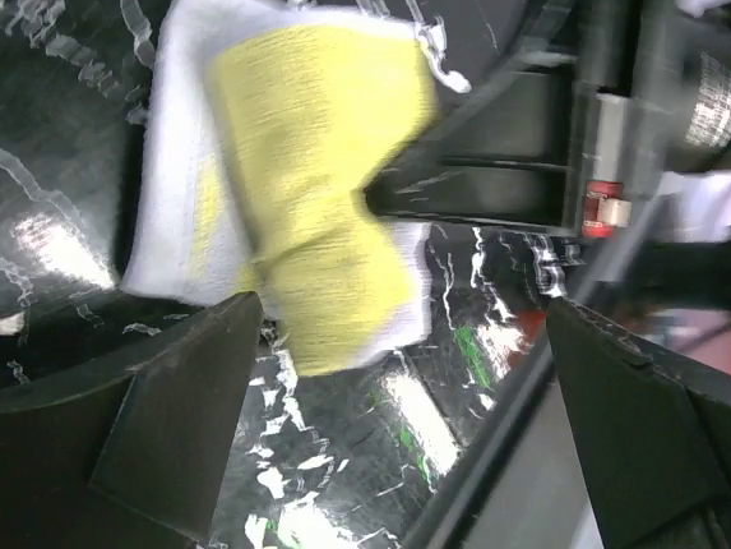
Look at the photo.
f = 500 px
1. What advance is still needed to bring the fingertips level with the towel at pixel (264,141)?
0.049 m
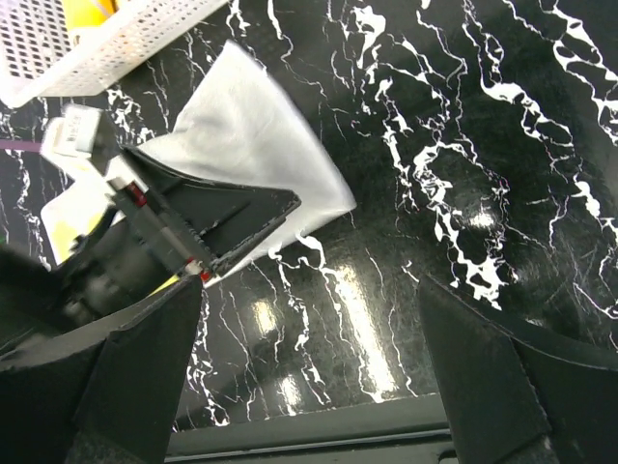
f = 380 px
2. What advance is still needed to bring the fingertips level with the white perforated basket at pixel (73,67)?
0.311 m
